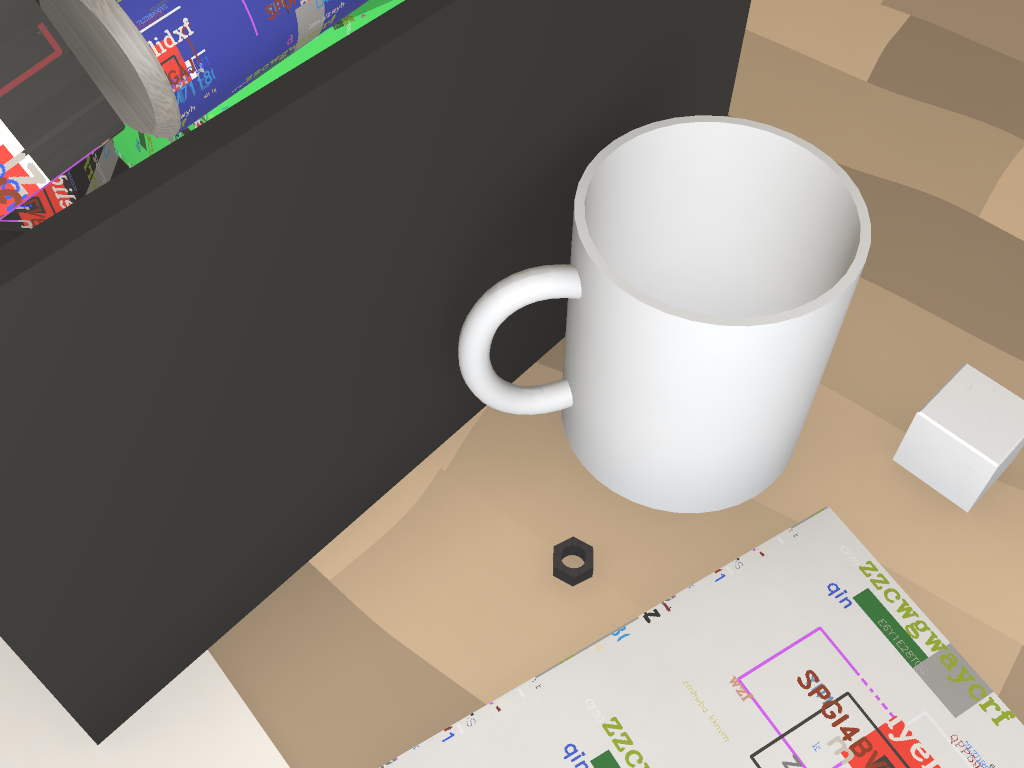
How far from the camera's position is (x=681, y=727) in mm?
318

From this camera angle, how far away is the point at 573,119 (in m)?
0.33

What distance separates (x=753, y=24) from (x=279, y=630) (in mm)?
367

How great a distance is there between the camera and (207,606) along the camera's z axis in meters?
0.33

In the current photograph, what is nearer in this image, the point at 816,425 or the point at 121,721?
the point at 121,721

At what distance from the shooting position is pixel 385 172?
27.5cm

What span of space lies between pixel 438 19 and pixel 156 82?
77 mm

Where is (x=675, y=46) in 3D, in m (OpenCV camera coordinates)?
(0.052, -0.108, 0.354)

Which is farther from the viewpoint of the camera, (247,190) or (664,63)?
(664,63)

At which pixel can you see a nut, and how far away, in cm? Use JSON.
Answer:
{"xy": [575, 550], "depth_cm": 36.3}

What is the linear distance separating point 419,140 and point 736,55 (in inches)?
6.43

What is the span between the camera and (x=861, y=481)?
38.3 centimetres

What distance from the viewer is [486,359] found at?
0.34 meters

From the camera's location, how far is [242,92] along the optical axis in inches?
13.36

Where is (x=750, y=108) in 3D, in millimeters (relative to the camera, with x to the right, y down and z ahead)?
(108, -124, 500)

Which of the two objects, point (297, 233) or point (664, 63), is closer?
point (297, 233)

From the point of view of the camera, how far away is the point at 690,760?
0.31m

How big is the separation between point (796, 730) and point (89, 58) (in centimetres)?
27.0
